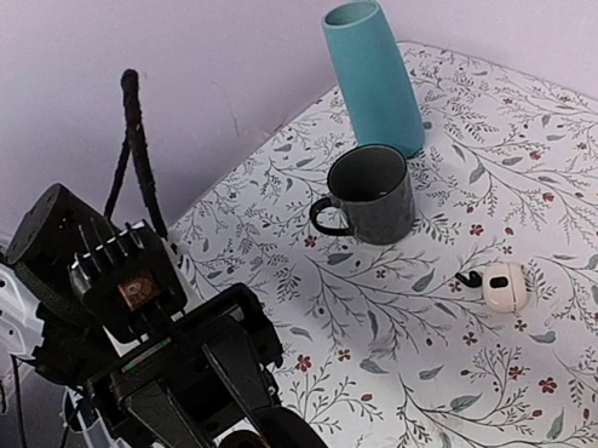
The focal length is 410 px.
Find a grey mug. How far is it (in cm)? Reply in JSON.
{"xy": [368, 181], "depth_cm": 48.2}
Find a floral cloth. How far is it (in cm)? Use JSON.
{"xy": [538, 177], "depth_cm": 46.9}
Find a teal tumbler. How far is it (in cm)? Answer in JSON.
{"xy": [373, 80], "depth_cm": 44.5}
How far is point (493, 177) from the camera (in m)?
0.491
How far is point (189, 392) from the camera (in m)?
0.192
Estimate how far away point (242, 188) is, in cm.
63.0
